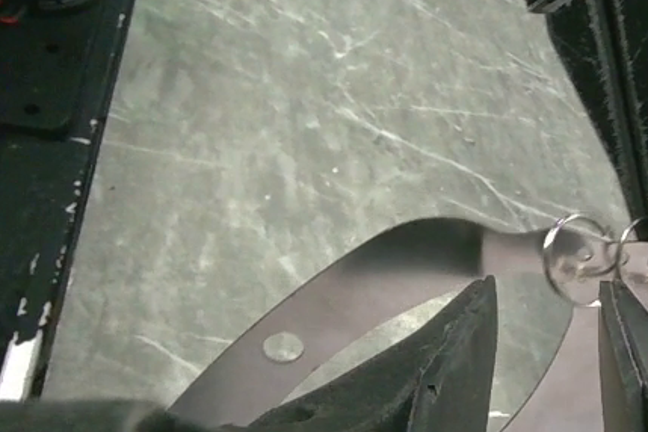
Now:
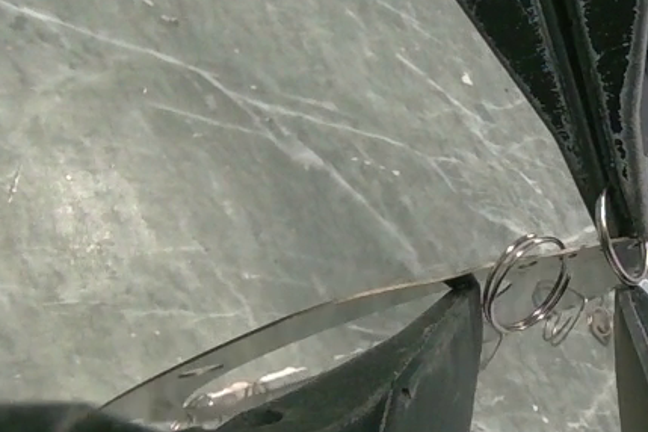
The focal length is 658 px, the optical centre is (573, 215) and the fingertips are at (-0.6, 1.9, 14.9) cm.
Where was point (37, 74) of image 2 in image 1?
[379, 173]
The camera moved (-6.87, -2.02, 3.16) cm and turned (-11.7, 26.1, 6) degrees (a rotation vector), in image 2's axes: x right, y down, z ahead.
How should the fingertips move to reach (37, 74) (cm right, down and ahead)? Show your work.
Match in image 1: (379, 173)
Lens distortion: too large to triangulate
Depth ≈ 27.5 cm
Right of the camera ≈ -22.8 cm
Down from the camera ≈ -6.0 cm
Offset = (right, down, depth) − fingertips = (-22.8, -6.0, 27.5) − (-0.6, 1.9, 14.9) = (-22.2, -7.9, 12.6) cm
If I closed now, would that point be between the fingertips? no
